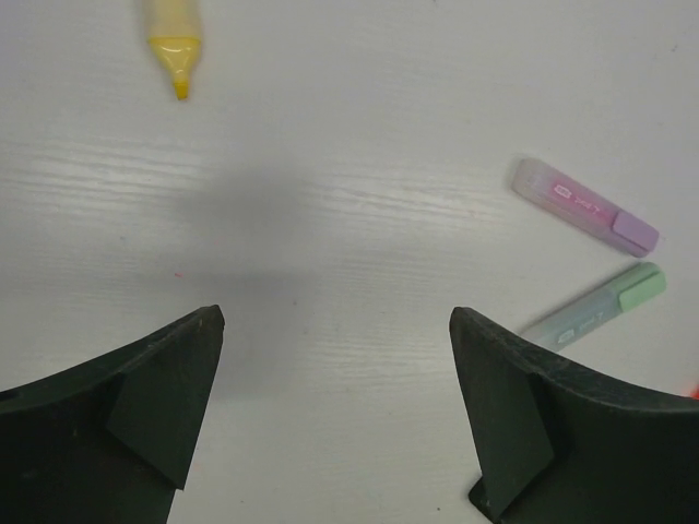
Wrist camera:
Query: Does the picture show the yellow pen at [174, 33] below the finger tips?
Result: No.
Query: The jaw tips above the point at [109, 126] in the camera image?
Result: No.
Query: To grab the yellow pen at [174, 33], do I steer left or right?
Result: Left.
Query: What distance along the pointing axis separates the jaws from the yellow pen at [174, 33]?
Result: Approximately 0.121 m.
